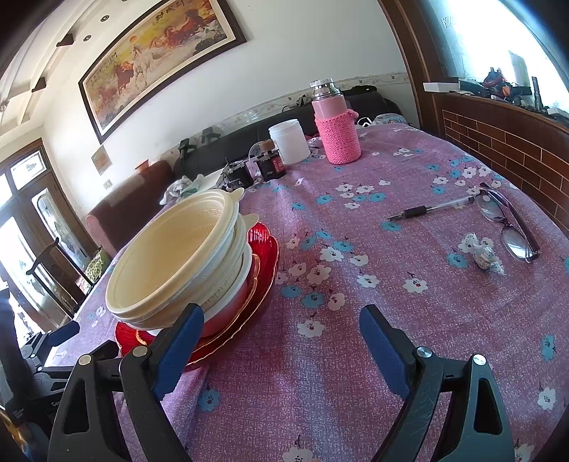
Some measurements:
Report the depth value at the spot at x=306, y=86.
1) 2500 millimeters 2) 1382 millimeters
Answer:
2
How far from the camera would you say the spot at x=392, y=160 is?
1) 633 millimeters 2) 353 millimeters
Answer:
2
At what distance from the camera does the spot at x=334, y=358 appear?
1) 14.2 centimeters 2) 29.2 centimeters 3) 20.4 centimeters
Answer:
1
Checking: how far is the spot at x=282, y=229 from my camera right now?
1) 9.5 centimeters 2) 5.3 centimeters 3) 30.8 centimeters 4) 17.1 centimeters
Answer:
3
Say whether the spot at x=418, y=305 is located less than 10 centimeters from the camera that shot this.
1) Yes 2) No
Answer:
2
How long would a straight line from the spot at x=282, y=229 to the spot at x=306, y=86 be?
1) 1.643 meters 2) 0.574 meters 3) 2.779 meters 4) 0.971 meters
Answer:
1
